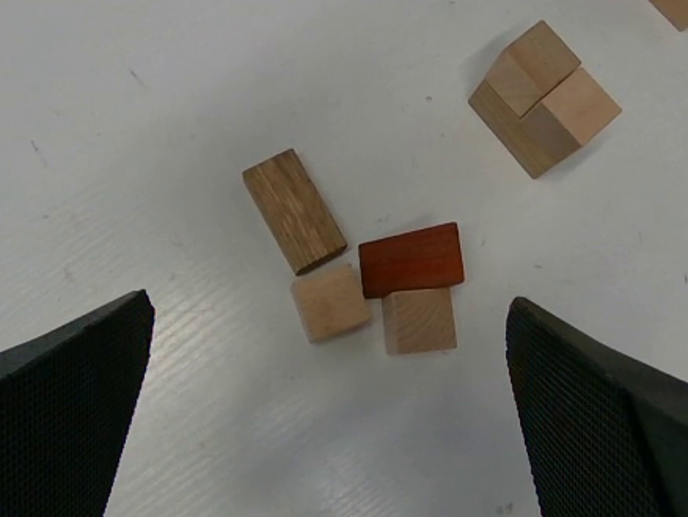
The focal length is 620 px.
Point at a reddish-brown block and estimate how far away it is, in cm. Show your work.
Pixel: (423, 260)
Edge pixels: (406, 235), (415, 287)
Size in pixels = sqrt((415 - 406)^2 + (287 - 235)^2) = 53 px
Real size ≈ 2.7 cm
Distance from the camera = focal length * real size / size in pixels = 620 * 2.7 / 53 = 31.6 cm
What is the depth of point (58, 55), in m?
0.33
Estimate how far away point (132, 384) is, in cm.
13.9
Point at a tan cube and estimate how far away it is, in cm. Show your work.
Pixel: (332, 307)
Edge pixels: (301, 312), (362, 292)
Size in pixels = sqrt((362 - 301)^2 + (312 - 292)^2) = 64 px
Real size ≈ 3.0 cm
Distance from the camera = focal length * real size / size in pixels = 620 * 3.0 / 64 = 29.1 cm
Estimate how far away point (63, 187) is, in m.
0.32
